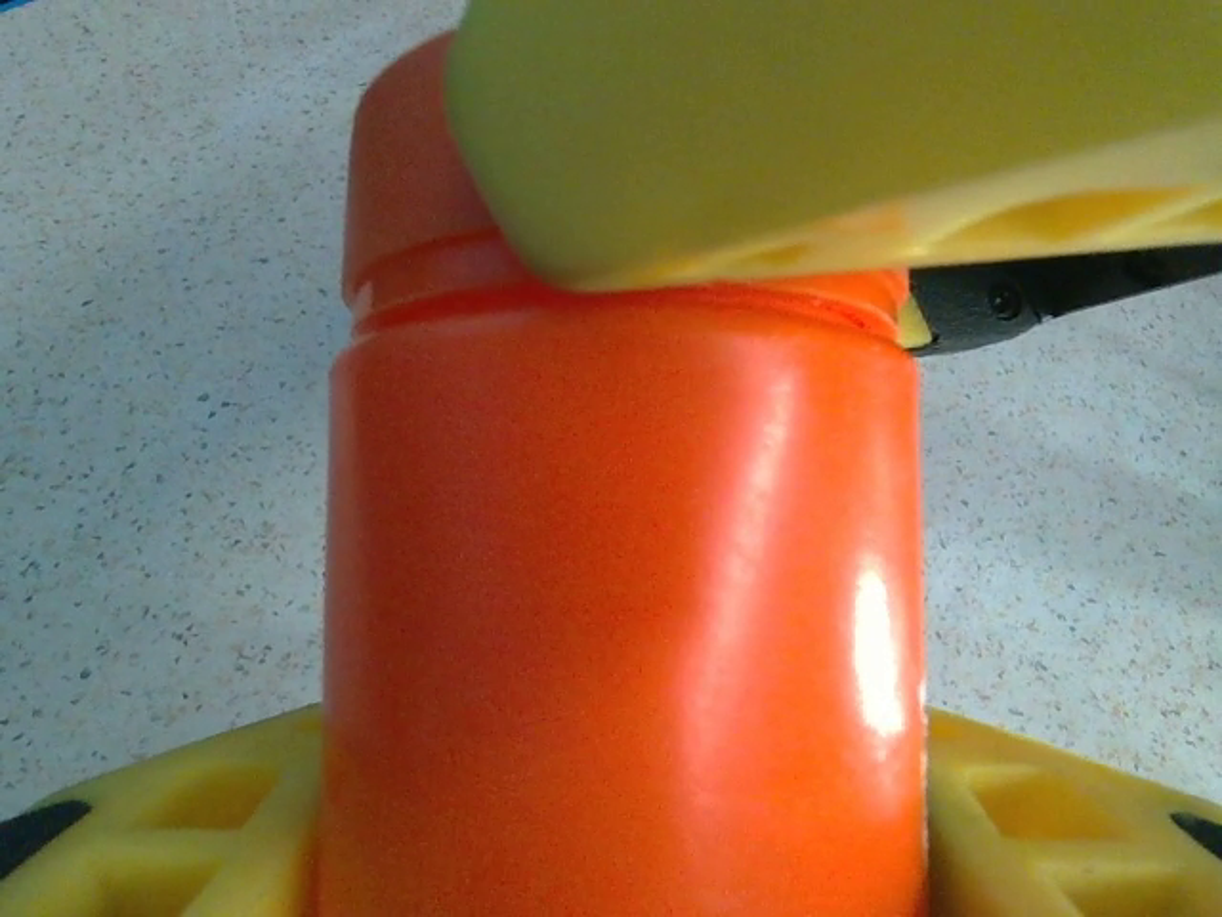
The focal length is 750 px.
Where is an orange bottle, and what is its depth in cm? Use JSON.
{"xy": [625, 658], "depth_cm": 5.1}
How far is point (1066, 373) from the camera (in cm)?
40.5
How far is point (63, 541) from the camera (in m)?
0.25
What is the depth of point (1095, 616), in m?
0.32
